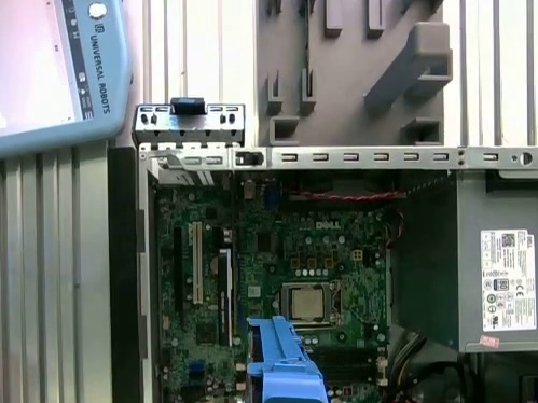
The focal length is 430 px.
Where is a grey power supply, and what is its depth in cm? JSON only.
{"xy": [501, 268], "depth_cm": 32.4}
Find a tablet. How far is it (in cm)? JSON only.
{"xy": [11, 74], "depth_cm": 43.5}
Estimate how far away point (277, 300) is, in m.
0.455
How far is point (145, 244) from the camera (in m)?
0.303
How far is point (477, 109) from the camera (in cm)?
48.4
